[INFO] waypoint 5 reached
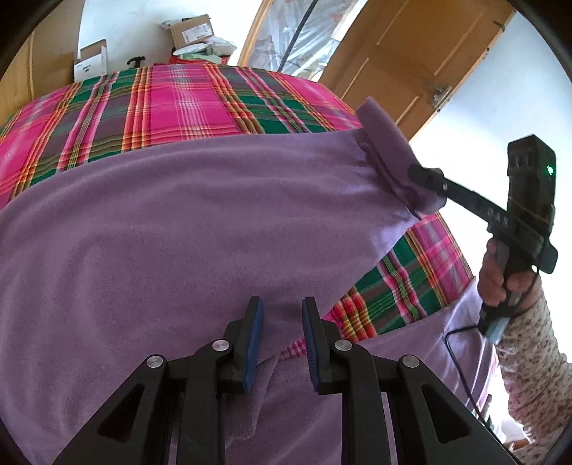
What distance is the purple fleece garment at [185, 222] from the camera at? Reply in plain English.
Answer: The depth of the purple fleece garment at [185, 222] is 13.3 centimetres.
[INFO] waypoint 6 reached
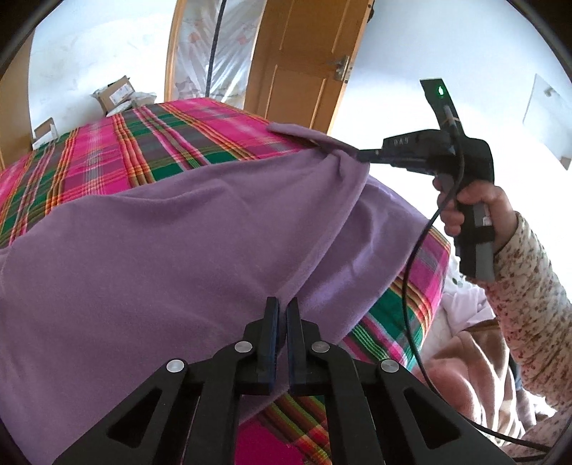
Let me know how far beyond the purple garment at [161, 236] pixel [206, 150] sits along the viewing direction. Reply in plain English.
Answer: Relative to the camera, pixel [206, 150] is deeper than the purple garment at [161, 236] by 14.2 centimetres.
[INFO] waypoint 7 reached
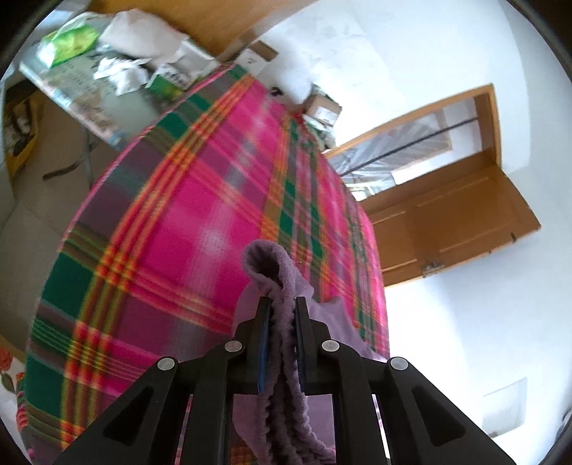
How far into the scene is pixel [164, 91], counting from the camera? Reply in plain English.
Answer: Looking through the camera, pixel [164, 91] is about 32.5 centimetres away.
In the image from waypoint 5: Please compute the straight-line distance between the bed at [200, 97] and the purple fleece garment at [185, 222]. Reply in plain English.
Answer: The straight-line distance between the bed at [200, 97] and the purple fleece garment at [185, 222] is 21.8 centimetres.
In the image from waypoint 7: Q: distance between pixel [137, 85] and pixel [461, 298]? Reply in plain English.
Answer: The distance separating pixel [137, 85] and pixel [461, 298] is roughly 205.9 centimetres.
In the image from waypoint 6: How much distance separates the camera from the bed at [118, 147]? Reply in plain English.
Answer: From where the picture was taken, the bed at [118, 147] is about 26.4 centimetres away.
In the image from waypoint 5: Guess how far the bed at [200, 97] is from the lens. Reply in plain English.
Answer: Looking through the camera, the bed at [200, 97] is about 23.3 centimetres away.
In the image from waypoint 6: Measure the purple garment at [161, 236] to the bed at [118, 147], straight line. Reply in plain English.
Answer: The distance of the purple garment at [161, 236] from the bed at [118, 147] is about 27.4 centimetres.
